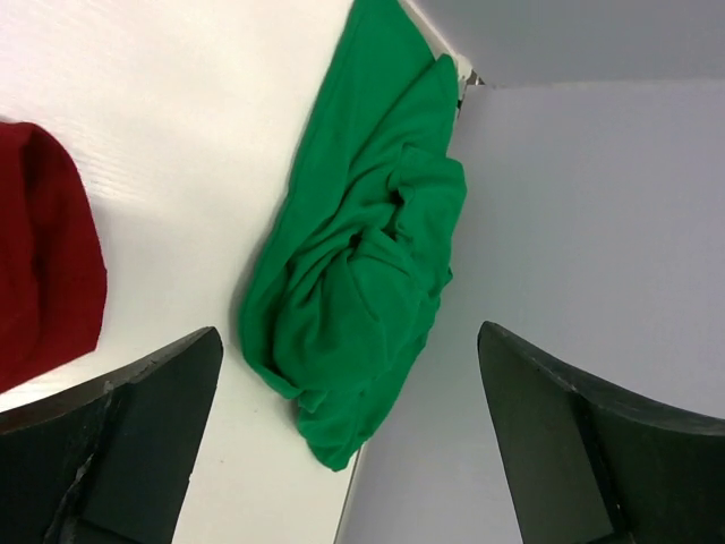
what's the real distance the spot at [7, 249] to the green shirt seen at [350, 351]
About 184 millimeters
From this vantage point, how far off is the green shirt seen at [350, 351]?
About 289 millimeters
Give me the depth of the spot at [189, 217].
About 245 millimeters
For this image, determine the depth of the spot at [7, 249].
About 172 millimeters
